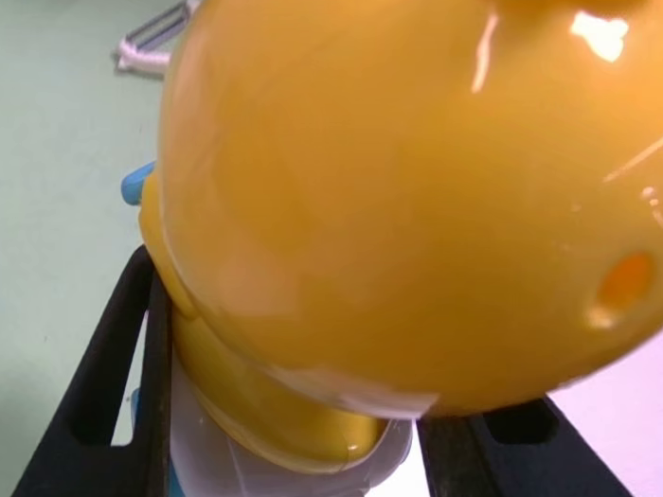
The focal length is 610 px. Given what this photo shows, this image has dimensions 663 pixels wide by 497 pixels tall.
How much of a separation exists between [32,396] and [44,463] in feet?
0.439

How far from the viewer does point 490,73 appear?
6.8cm

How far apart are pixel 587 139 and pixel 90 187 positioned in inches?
9.26

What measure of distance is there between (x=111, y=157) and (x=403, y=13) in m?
0.235

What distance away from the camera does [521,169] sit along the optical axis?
70mm

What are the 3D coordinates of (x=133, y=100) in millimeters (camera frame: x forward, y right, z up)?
(300, -100, 75)

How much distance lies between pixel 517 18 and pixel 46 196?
233 mm

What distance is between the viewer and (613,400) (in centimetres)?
30.2

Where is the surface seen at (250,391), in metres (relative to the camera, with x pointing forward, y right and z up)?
(0.119, -0.016, -0.028)

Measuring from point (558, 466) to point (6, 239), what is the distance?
0.218m

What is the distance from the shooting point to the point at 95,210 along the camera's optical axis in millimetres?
257

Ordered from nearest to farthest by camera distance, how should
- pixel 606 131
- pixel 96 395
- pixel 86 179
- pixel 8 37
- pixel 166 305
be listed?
1. pixel 606 131
2. pixel 96 395
3. pixel 166 305
4. pixel 86 179
5. pixel 8 37

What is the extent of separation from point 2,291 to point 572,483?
20.6cm

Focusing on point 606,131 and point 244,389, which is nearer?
point 606,131

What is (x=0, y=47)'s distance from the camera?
289 mm

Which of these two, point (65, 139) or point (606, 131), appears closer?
point (606, 131)

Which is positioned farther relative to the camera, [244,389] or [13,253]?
[13,253]

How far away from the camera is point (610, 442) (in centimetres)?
28.8

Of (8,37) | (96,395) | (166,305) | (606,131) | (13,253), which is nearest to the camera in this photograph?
(606,131)

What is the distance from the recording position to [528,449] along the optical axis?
104 mm

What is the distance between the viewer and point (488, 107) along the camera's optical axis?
6.8 centimetres

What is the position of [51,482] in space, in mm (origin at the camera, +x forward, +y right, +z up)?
(85, -42, -35)

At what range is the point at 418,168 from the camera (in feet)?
0.228
